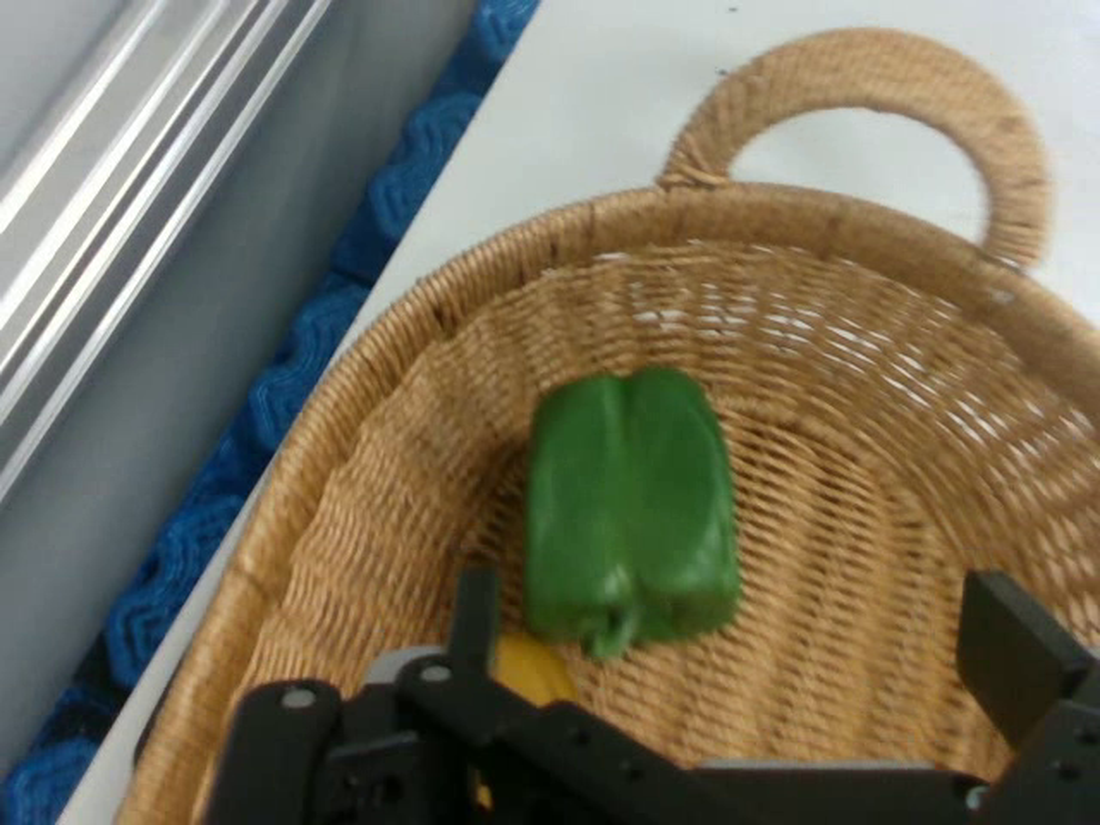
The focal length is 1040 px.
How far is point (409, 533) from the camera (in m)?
0.342
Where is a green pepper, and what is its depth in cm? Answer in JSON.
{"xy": [631, 506], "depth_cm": 29.0}
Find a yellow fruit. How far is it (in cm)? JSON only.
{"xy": [518, 672], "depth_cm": 29.0}
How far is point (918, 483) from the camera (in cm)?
35.6
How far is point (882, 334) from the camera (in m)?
0.345
